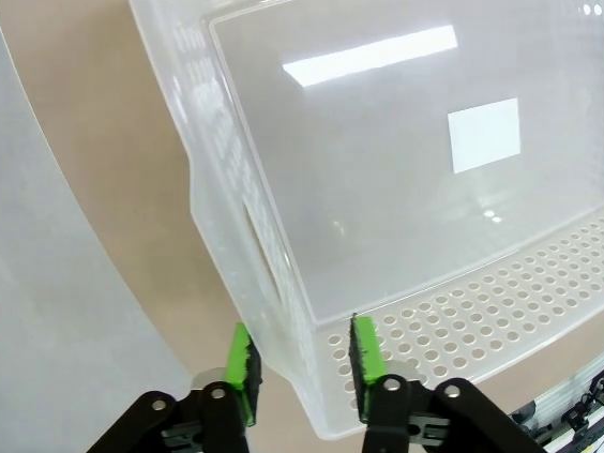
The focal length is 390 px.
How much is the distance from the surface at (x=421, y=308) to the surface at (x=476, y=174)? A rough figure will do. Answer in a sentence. distance from the surface at (x=421, y=308) to the surface at (x=476, y=174) is roughly 9 cm
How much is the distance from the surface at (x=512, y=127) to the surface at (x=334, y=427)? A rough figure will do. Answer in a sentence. distance from the surface at (x=512, y=127) to the surface at (x=334, y=427) is roughly 19 cm
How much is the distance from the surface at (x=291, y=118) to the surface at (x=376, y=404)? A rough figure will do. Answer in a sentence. distance from the surface at (x=291, y=118) to the surface at (x=376, y=404) is roughly 13 cm
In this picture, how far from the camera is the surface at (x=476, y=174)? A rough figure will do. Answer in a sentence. The depth of the surface at (x=476, y=174) is 21 cm.
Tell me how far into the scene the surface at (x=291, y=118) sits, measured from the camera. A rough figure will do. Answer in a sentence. In camera coordinates, the surface at (x=291, y=118) has a depth of 18 cm.
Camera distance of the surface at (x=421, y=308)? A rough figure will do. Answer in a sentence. Along the camera's viewing axis, the surface at (x=421, y=308) is 23 cm out.
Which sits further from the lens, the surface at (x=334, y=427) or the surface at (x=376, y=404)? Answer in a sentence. From the camera's viewpoint, the farther of the surface at (x=376, y=404) and the surface at (x=334, y=427) is the surface at (x=334, y=427).
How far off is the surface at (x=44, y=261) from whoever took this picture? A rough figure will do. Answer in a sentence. As far as I can tell, the surface at (x=44, y=261) is 103 cm from the camera.
